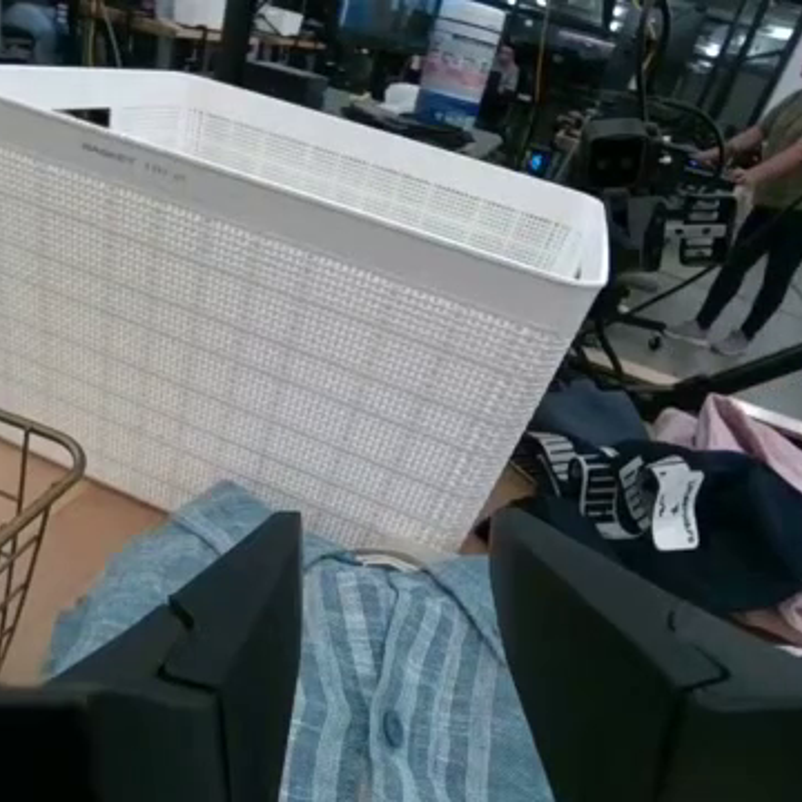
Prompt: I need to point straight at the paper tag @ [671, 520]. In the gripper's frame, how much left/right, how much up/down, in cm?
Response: 22.5 centimetres right, 18.3 centimetres down

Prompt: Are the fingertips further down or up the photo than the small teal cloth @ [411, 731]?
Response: Up

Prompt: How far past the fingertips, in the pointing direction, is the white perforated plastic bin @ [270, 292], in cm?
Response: About 25.1 centimetres

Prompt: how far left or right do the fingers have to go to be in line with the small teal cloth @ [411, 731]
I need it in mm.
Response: 21 millimetres right

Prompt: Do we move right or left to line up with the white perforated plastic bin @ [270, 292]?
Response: Left

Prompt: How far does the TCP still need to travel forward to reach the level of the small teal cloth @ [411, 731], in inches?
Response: About 4.3 inches

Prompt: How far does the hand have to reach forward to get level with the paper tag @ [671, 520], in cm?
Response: About 33.9 centimetres

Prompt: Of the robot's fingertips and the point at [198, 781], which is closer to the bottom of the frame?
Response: The point at [198, 781]

